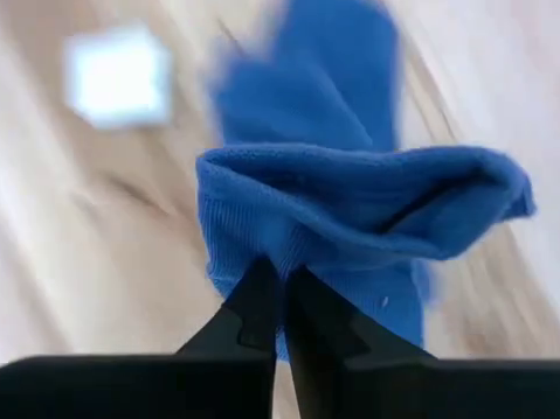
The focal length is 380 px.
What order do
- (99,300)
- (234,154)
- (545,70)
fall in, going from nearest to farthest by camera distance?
(234,154), (545,70), (99,300)

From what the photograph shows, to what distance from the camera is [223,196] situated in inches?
3.78

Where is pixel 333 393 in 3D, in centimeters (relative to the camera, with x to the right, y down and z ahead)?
(0.9, 3.1, 6.4)

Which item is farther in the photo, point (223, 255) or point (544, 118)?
point (544, 118)

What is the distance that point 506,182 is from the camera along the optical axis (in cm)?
8.9

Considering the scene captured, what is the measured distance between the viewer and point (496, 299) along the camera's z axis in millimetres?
175

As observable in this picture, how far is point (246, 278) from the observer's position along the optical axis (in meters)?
0.090

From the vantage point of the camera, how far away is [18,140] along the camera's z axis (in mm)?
181

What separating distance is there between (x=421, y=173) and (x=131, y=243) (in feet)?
0.466

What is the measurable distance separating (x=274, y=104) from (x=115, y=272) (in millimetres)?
114

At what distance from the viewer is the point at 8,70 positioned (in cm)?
17.9

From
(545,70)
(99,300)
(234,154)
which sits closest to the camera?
(234,154)

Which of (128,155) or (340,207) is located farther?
(128,155)

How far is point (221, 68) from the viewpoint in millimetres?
174

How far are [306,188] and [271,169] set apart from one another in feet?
0.035

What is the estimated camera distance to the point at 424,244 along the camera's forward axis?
9.7 centimetres

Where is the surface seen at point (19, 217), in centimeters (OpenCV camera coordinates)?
(-13.7, 0.4, 18.5)

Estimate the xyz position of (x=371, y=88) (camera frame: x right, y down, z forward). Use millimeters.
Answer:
(39, -53, 168)

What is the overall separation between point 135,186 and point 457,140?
5.88 inches

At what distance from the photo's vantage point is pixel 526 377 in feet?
0.123

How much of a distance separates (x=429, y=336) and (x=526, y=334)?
0.132 ft

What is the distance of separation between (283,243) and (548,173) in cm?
13.1

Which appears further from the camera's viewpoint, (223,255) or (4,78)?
(4,78)
